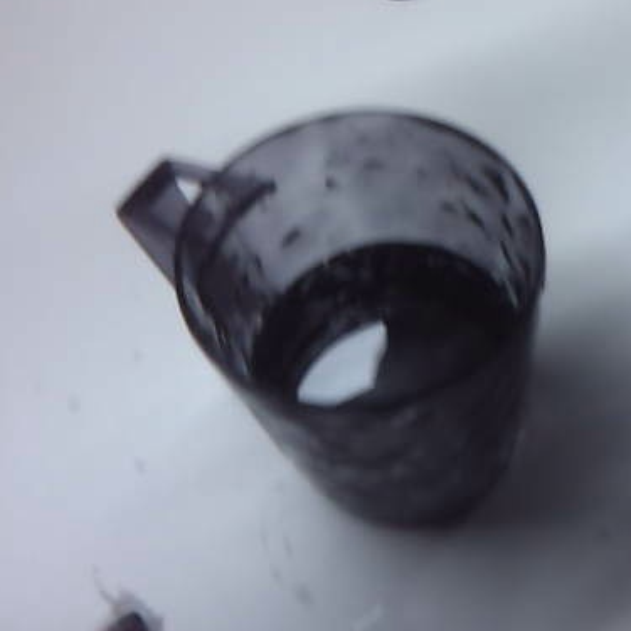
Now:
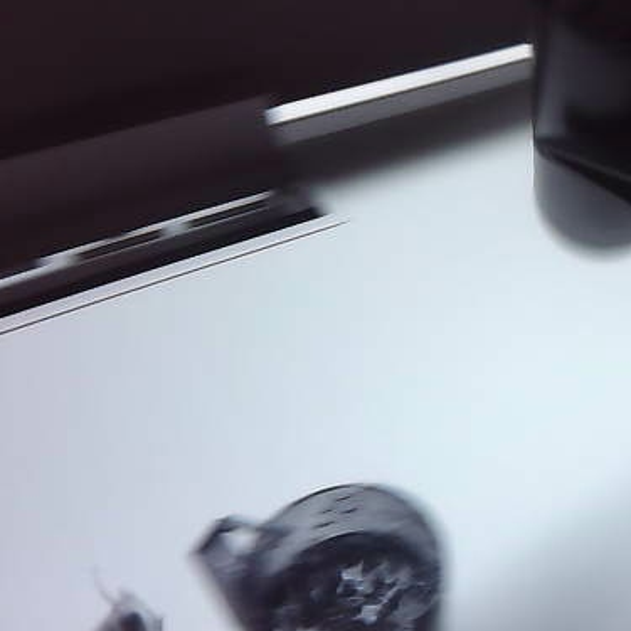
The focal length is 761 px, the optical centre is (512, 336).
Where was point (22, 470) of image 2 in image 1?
out of view
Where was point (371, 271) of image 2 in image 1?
out of view
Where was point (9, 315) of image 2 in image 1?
out of view
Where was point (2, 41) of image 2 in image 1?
out of view
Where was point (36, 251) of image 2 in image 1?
out of view
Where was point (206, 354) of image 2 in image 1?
out of view
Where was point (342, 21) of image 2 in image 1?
out of view
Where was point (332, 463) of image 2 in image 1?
hidden
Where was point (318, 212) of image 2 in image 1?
out of view
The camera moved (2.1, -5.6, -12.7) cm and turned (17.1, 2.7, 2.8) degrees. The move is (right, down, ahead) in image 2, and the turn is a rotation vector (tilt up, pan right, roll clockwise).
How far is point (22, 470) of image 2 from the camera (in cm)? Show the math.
Same point in image 1: out of view, so can't triangulate
Depth ≈ 42.2 cm
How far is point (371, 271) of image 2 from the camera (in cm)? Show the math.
Same point in image 1: out of view, so can't triangulate
Depth ≈ 54.8 cm
